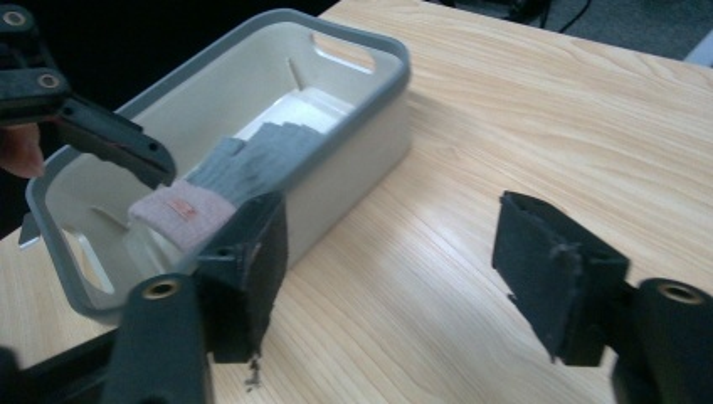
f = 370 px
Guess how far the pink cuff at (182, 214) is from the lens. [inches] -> 10.7 inches
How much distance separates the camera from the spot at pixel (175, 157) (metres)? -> 0.356 metres
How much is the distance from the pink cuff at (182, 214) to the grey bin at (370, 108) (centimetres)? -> 15.8 centimetres
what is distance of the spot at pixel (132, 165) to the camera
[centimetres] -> 13.9 centimetres
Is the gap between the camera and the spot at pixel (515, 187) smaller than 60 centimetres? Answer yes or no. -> Yes
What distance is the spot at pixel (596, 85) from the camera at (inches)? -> 12.5 inches
